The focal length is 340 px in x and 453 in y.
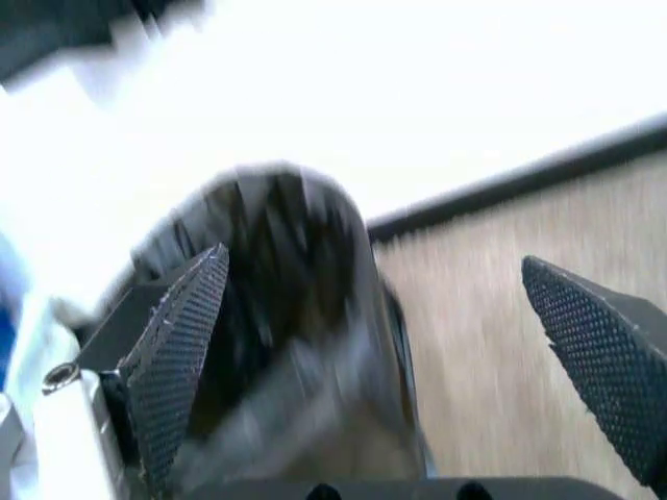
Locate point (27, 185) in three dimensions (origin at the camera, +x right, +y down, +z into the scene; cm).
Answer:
(-51.9, -8.4, 57.7)

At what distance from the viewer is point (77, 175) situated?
0.56 meters

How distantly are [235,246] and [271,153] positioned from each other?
8.91 inches

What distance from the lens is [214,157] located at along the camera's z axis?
0.55 metres

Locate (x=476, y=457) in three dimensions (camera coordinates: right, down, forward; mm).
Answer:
(181, 189, 409)

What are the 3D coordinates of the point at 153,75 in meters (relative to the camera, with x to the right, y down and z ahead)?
(-0.251, -0.189, 0.481)

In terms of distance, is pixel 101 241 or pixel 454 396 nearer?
pixel 454 396

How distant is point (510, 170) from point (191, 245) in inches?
19.81

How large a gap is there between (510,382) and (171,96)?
0.56 metres

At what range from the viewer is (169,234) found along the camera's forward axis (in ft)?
1.11

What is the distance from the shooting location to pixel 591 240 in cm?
50.5

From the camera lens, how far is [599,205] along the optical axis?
20.85 inches

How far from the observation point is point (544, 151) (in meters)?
0.54

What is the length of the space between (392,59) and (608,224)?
37.9cm

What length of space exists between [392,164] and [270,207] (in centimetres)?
28.0

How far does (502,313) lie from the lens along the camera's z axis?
49.5cm

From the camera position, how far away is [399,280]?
1.948ft

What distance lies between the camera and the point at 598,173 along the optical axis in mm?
549

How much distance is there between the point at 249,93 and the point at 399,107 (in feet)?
0.73
